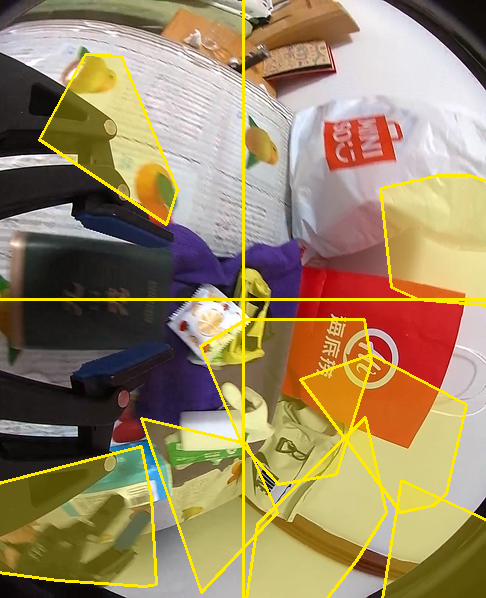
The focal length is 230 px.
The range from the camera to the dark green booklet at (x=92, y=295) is 13.4 cm.
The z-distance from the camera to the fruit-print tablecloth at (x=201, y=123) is 20.9 cm.
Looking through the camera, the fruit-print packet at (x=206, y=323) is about 23.2 cm away.
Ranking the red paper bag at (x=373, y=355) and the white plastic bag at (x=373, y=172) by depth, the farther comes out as the red paper bag.
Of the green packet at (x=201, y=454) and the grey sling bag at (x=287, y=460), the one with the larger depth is the grey sling bag.
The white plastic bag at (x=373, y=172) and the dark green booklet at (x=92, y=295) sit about 28.3 cm from each other.
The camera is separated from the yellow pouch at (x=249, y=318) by 23.7 cm.
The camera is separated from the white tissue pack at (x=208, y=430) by 25.1 cm.
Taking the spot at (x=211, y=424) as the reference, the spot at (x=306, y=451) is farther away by 7.8 cm.
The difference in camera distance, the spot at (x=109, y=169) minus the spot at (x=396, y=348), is -17.0 cm.
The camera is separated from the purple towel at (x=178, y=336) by 24.8 cm.
